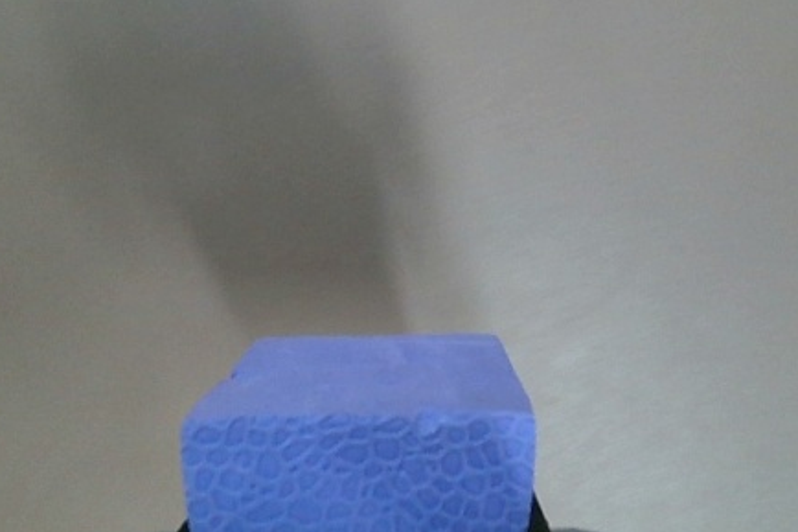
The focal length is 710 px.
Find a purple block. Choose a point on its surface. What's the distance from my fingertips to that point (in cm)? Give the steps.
Where the fingertips would meet: pixel (374, 486), depth ≈ 16.4 cm
Purple block: pixel (357, 468), depth ≈ 11.6 cm
Forward = object depth - fingertip depth = 11.6 - 16.4 = -4.8 cm
Right of the fingertips ≈ 0.0 cm
Down from the fingertips ≈ -2.0 cm
Total distance = √(forward² + right² + down²) = √((-4.8)² + 0.0² + (-2.0)²) = 5.2 cm
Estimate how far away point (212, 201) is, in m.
0.276
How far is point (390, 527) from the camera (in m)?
0.118
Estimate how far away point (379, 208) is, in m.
0.276
